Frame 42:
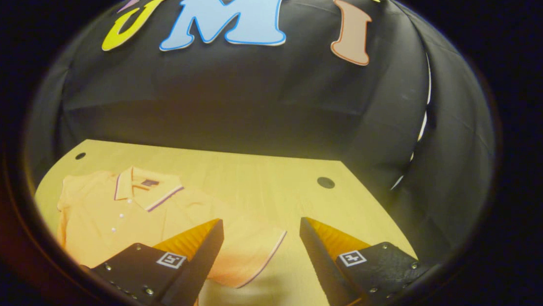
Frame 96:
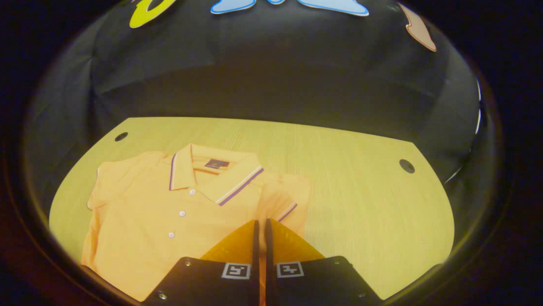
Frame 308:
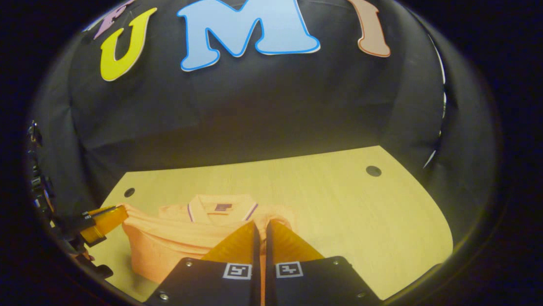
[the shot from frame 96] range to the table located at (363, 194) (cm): 23
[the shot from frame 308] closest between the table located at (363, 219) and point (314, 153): table located at (363, 219)
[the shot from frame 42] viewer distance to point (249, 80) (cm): 36
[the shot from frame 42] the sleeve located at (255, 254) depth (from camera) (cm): 20
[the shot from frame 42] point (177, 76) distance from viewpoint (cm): 32
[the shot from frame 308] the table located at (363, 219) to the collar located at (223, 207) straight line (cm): 33
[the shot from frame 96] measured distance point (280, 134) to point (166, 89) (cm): 37
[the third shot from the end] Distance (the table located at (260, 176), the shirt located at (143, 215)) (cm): 29
